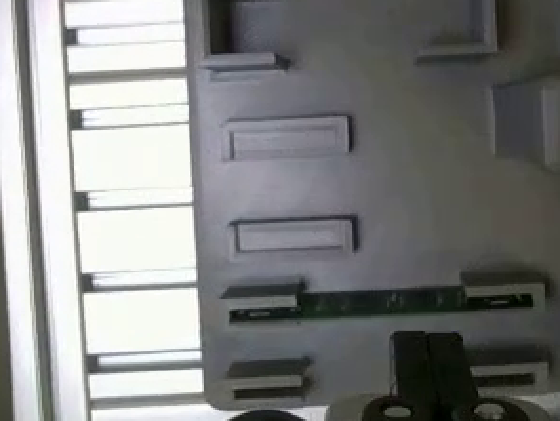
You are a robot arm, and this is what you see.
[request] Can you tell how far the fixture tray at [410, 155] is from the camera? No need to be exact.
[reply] 345 mm.
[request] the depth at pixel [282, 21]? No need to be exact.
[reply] 346 mm.
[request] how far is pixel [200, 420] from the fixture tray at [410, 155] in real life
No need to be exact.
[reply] 164 mm.
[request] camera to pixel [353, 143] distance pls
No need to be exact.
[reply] 347 mm.
